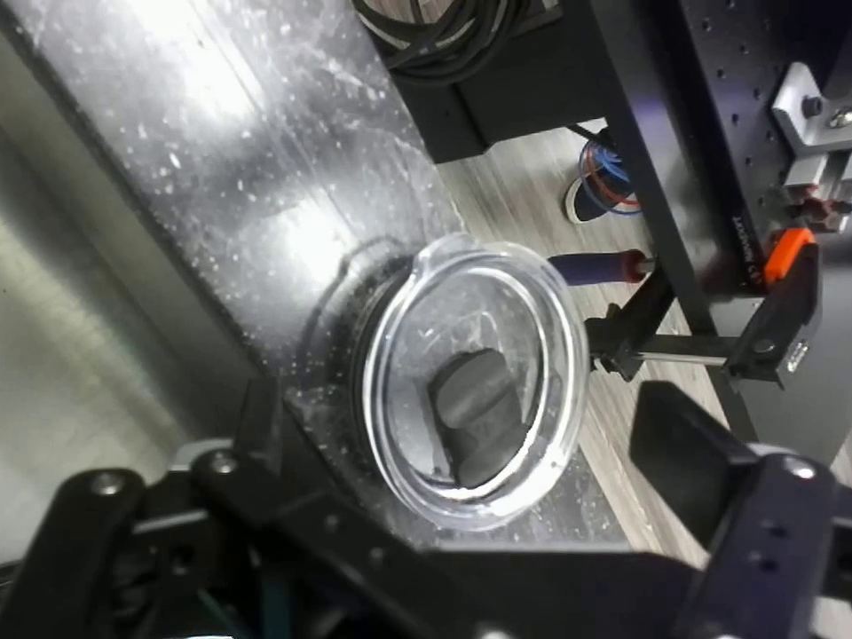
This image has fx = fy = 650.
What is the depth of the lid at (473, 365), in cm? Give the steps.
True size ≈ 8.5 cm
Edge pixels: (445, 526), (495, 243)
Size in the image = √((495 - 445)² + (526 - 243)²) = 287 px
Depth = focal length × true size / size in the image = 650 × 8.5 / 287 = 19.3 cm
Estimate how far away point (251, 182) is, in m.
0.167
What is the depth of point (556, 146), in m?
1.502
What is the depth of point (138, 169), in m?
0.151
